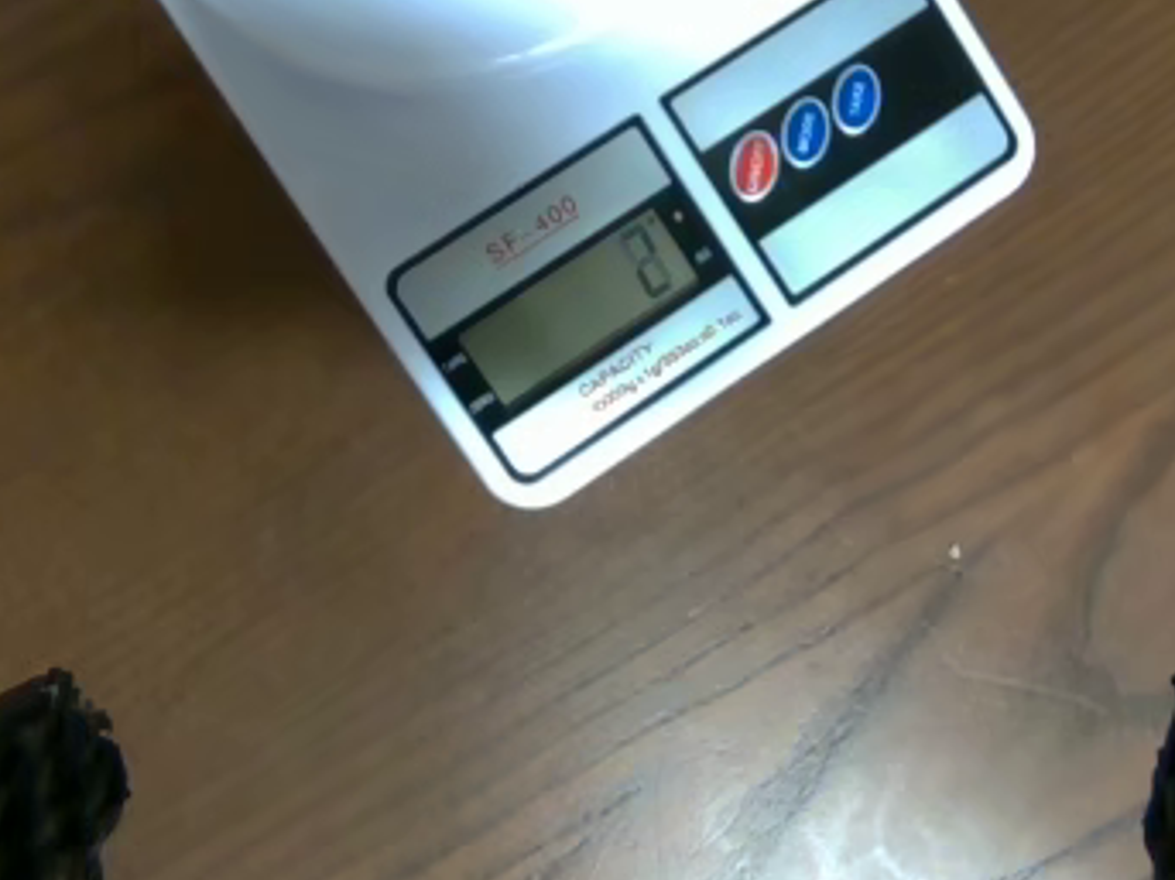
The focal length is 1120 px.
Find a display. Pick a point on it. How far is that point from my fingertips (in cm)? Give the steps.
Where the fingertips would meet: pixel (632, 761), depth ≈ 9.5 cm
Display: pixel (628, 268), depth ≈ 24.8 cm
Forward = object depth − fingertip depth = 24.8 − 9.5 = 15.3 cm
Right of the fingertips ≈ -0.2 cm
Down from the fingertips ≈ -5.6 cm
Total distance = √(forward² + right² + down²) = √(15.3² + (-0.2)² + (-5.6)²) = 16.3 cm
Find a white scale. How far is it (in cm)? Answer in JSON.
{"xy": [628, 111], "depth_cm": 24.8}
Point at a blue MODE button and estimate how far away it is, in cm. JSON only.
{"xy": [858, 94], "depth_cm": 25.5}
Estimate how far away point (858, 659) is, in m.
0.262
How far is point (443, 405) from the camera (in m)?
0.242
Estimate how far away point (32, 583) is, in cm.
25.0
